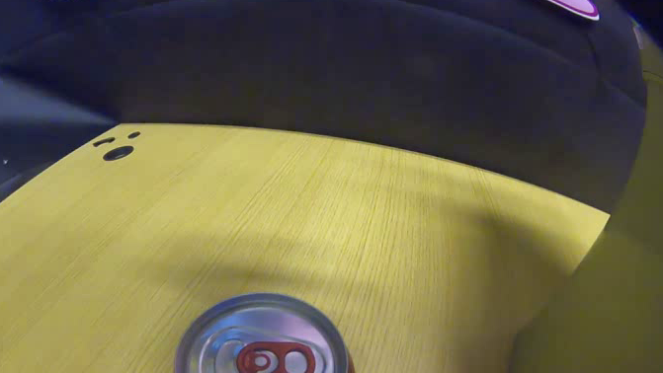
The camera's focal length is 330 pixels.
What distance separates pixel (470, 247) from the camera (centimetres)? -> 29.7 centimetres
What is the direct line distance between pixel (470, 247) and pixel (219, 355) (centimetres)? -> 28.3 centimetres
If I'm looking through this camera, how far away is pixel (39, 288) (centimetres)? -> 19.2 centimetres
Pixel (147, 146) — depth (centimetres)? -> 46.5 centimetres
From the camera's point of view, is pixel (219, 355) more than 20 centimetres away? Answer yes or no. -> No
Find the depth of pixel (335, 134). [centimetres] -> 48.3 centimetres
